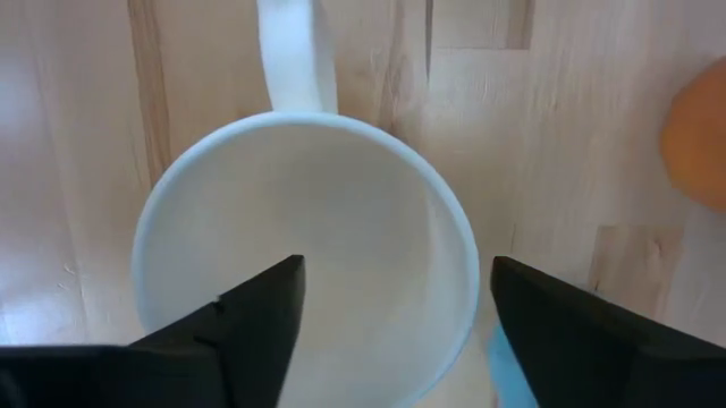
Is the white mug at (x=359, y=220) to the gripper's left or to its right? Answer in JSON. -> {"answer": "left"}
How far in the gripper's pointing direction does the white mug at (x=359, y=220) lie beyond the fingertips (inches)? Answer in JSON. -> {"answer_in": 2.4}
